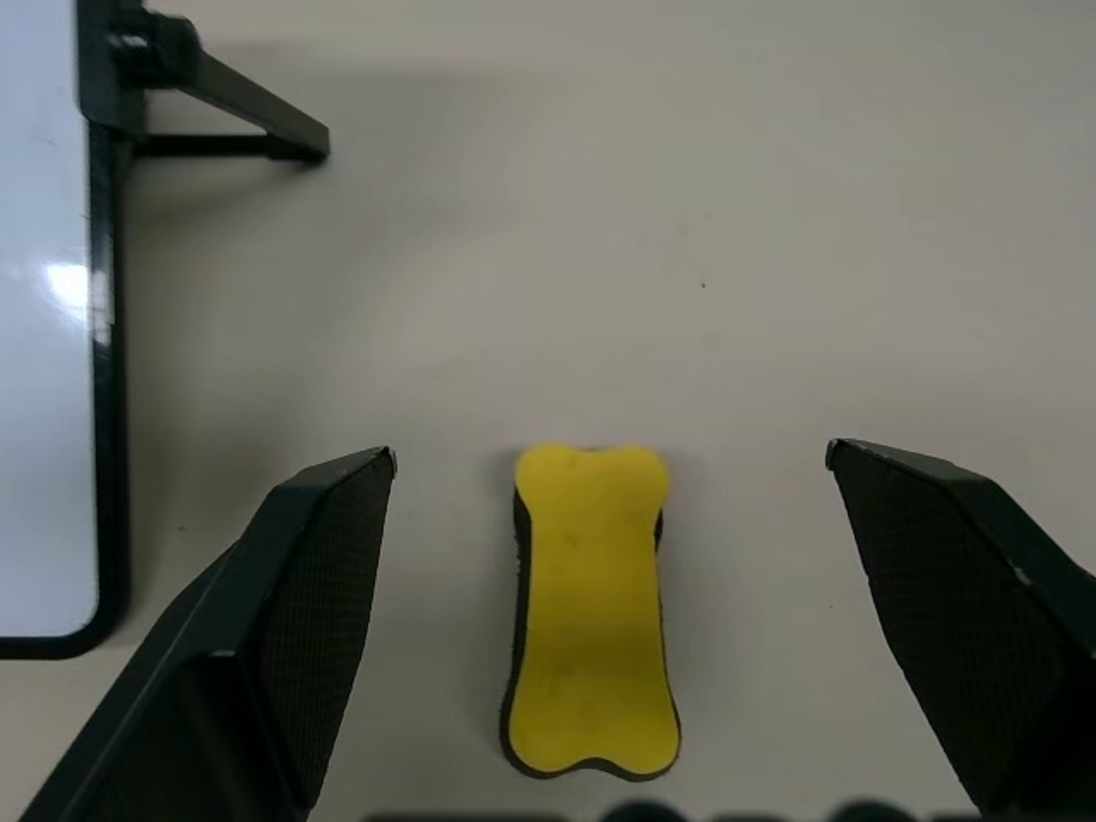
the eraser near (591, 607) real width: 0.030 m.
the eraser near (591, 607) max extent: 0.064 m.
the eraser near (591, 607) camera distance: 0.139 m.
